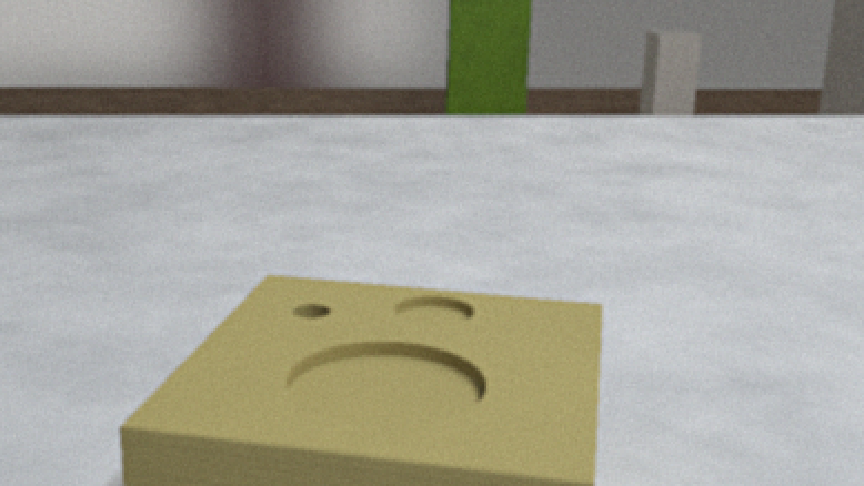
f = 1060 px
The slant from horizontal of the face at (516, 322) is 0 deg.
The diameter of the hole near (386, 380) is 5 cm.
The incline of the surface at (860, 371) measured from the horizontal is 0 deg.
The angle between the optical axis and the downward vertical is 73 deg.
